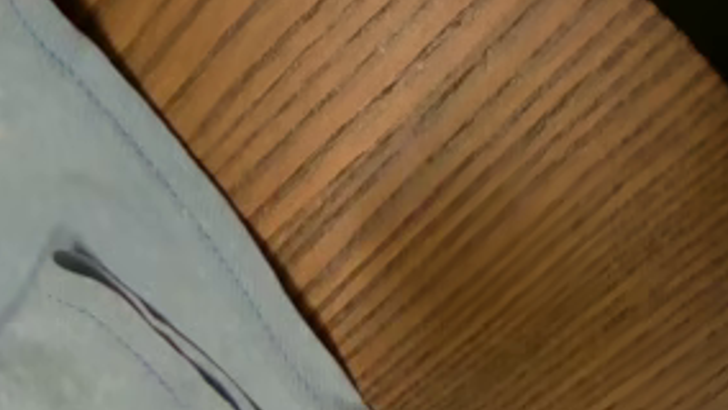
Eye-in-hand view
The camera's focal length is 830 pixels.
In this picture, how far from the camera is the spot at 78,211?
a) 28 cm
b) 10 cm
c) 14 cm
d) 20 cm
d) 20 cm
Nearer to camera: the spot at 142,224, or the spot at 706,185?
a) the spot at 142,224
b) the spot at 706,185
b) the spot at 706,185
What distance separates the spot at 296,149 from the camera?
a) 9 cm
b) 18 cm
b) 18 cm
Compute the depth of the spot at 593,257 in camera coordinates.
a) 54 cm
b) 31 cm
c) 17 cm
d) 96 cm
c) 17 cm
